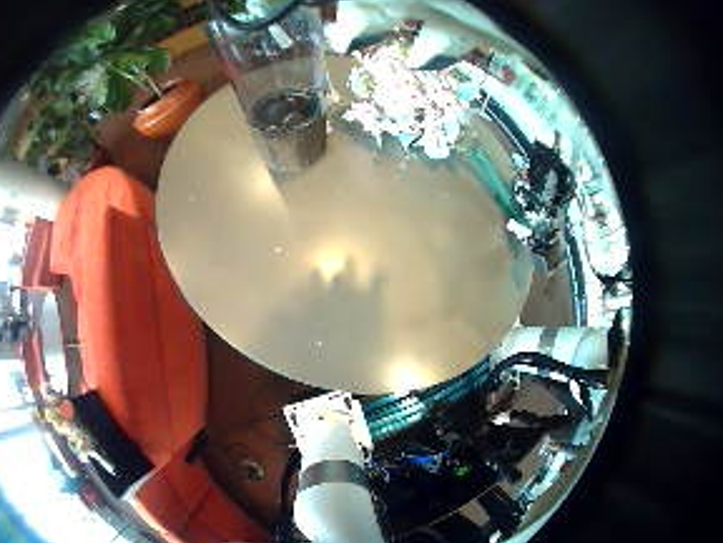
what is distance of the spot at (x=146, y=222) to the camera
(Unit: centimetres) 49.8 centimetres.
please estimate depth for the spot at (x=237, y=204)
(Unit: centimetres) The spot at (x=237, y=204) sits about 25.4 centimetres away.
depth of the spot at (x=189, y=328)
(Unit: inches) I'd say 25.3 inches.
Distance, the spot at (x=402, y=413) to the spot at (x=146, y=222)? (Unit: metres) About 1.234 metres apart.
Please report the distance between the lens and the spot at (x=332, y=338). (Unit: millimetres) 253 millimetres or so.
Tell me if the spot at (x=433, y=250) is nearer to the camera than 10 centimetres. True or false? False
